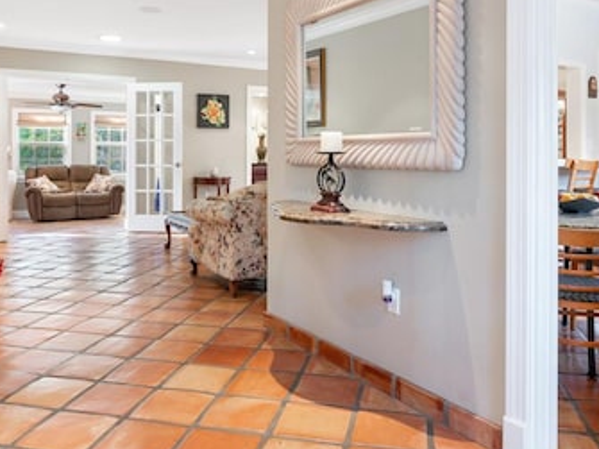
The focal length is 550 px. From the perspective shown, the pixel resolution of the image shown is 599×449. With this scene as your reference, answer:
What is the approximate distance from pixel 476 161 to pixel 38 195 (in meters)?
8.33

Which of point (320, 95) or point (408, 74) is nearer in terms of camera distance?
point (408, 74)

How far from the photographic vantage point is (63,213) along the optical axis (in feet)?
29.8

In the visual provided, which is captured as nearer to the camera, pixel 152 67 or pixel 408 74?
pixel 408 74

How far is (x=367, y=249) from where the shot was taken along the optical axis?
8.90 ft

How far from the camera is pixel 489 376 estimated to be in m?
2.14

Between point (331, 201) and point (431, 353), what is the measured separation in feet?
2.69

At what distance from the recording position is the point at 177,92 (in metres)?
7.75

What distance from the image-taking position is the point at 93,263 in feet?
18.1

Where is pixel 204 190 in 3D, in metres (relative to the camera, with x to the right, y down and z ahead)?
(-1.43, -0.53, 8.22)

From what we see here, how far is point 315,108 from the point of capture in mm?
2948

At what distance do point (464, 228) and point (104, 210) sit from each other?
27.1 ft

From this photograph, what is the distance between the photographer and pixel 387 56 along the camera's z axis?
2500 mm

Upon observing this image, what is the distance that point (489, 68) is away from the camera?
202 centimetres

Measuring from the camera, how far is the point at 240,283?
4.65 m

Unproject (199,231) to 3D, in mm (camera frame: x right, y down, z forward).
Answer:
(-863, 46, 4741)

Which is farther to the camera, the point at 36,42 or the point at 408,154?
the point at 36,42

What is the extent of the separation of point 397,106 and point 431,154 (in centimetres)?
35

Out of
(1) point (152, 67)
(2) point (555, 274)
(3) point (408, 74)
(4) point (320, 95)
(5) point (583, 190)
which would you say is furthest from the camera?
(1) point (152, 67)

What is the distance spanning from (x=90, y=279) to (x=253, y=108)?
4.98 metres

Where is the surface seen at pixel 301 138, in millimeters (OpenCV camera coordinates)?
(8, -482, 3015)

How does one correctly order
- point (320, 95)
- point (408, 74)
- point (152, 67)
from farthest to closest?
point (152, 67)
point (320, 95)
point (408, 74)

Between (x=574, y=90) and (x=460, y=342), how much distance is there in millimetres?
4032
